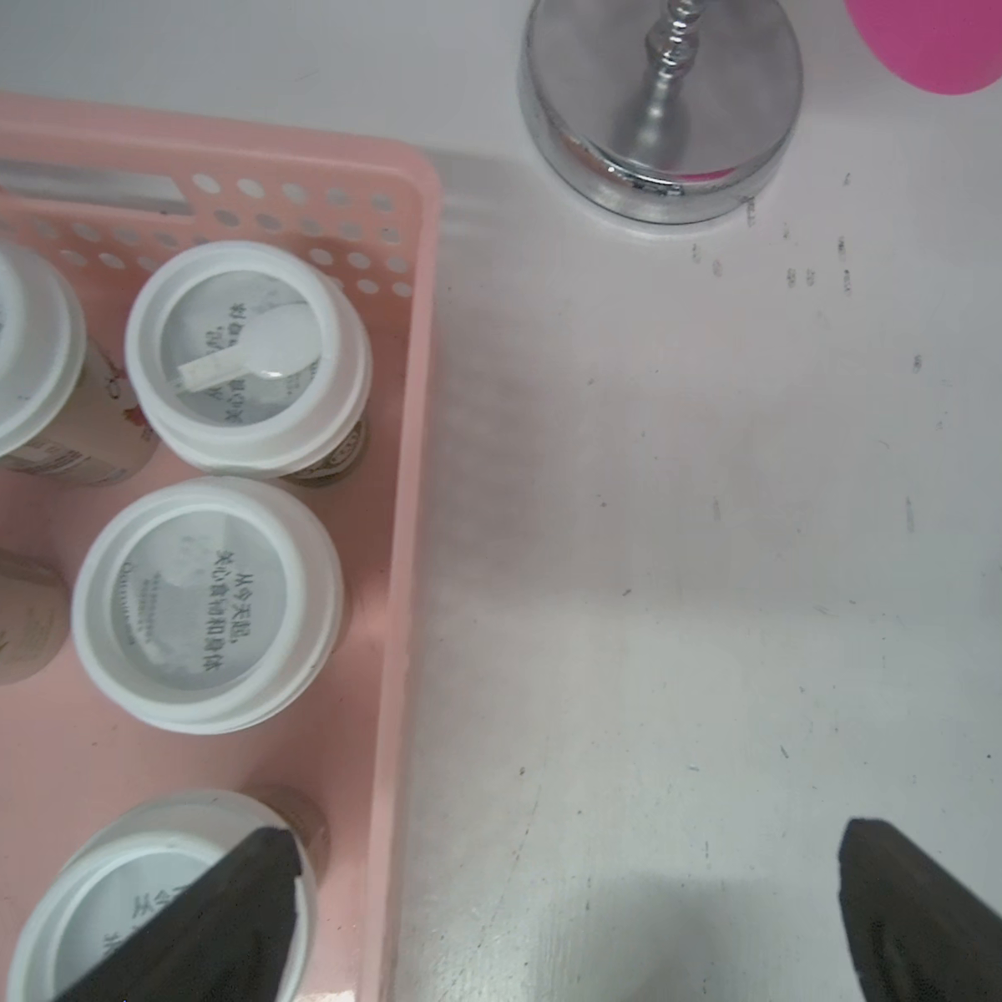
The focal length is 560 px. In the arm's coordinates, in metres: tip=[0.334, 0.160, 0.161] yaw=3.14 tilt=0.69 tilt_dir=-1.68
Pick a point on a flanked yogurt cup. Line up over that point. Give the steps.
Flanked yogurt cup: at (255, 426)
Where the gripper would land: (509, 732)
Error right in the picture ≈ -0.084 m
Error up in the picture ≈ 0.093 m
Picture right, in the arm's axes = (cos(yaw), sin(yaw)) = (cos(3.14), sin(3.14)) = (-1.000, 0.002)
Picture up, in the arm's axes = (-sin(yaw), cos(yaw)) = (-0.002, -1.000)
Move = error right * picture right + error up * picture up = -0.084 * (-1.000, 0.002) + 0.093 * (-0.002, -1.000) = (0.084, -0.093) m
Target = tip + move = (0.334, 0.160) + (0.084, -0.093) = (0.418, 0.067) m
Distance to move = sqrt(0.084^2 + (-0.093)^2) = 0.125 m
Lined up already (within 0.02 m)? 0.125 >= 0.02, so no
